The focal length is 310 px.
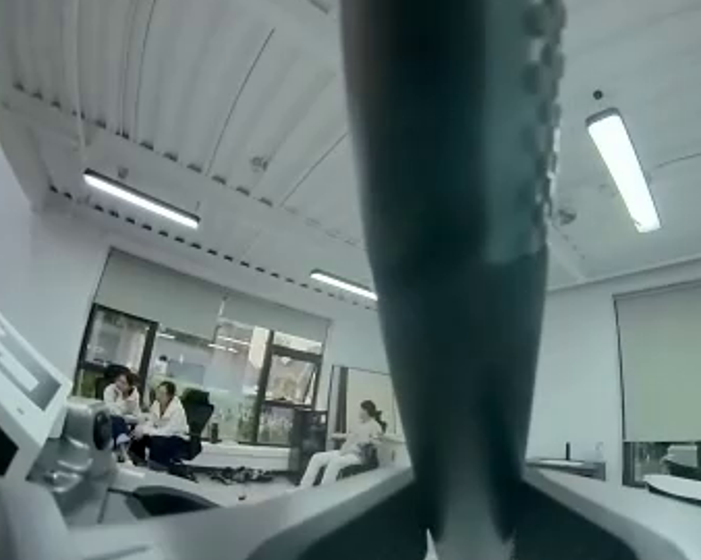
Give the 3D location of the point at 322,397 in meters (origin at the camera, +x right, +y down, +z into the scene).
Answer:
(-0.502, 1.793, 4.860)

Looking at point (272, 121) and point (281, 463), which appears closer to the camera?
point (272, 121)

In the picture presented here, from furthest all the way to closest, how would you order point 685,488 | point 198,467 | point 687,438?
point 198,467 → point 687,438 → point 685,488

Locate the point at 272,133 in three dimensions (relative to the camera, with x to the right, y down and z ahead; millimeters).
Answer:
(-573, -994, 2214)

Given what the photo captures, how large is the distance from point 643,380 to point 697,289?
3.528 feet

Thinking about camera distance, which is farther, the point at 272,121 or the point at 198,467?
the point at 198,467

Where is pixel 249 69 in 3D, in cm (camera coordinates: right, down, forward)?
(-65.1, -119.5, 176.3)

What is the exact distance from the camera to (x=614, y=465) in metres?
1.833

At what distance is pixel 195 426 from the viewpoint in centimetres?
351.6

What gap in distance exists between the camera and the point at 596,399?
87.81 inches

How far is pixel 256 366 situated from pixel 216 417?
914 millimetres

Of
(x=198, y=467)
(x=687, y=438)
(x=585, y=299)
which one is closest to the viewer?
(x=687, y=438)

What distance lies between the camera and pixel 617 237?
6.935 ft

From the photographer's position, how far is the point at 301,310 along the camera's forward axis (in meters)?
5.137

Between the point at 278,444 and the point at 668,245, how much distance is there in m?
5.598

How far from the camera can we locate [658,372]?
71.84 inches

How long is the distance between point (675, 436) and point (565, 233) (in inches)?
86.43

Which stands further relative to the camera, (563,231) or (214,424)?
(214,424)

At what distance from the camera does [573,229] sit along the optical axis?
2233 mm

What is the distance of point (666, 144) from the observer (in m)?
1.192

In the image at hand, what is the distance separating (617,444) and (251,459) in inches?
176.00

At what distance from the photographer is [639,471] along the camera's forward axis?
1.676 meters

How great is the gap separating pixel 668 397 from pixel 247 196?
14.134 ft
